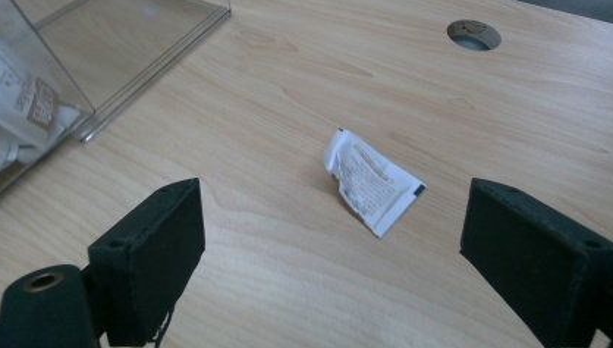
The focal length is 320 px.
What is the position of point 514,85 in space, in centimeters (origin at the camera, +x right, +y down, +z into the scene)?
(17.1, -7.3, 26.1)

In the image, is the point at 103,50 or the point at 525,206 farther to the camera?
the point at 103,50

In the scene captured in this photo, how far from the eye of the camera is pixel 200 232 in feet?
0.308

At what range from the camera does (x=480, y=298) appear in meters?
0.171

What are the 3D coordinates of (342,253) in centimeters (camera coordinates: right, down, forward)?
(2.1, 4.5, 18.3)

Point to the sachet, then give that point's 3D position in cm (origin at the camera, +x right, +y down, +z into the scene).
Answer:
[373, 181], at (4.0, 0.4, 19.3)

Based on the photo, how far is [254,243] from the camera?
7.33 inches

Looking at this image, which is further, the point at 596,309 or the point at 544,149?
the point at 544,149

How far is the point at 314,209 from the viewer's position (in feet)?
0.651

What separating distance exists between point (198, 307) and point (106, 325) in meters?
0.110

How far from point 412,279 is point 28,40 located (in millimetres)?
249

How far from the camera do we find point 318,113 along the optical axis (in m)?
0.242

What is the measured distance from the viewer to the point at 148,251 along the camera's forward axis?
6.7 centimetres

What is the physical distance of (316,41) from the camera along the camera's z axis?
0.957 ft

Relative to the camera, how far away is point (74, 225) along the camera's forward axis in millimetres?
191

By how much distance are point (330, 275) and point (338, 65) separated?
0.179m

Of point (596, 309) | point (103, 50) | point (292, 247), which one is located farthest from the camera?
point (103, 50)

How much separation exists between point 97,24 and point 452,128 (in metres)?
0.337
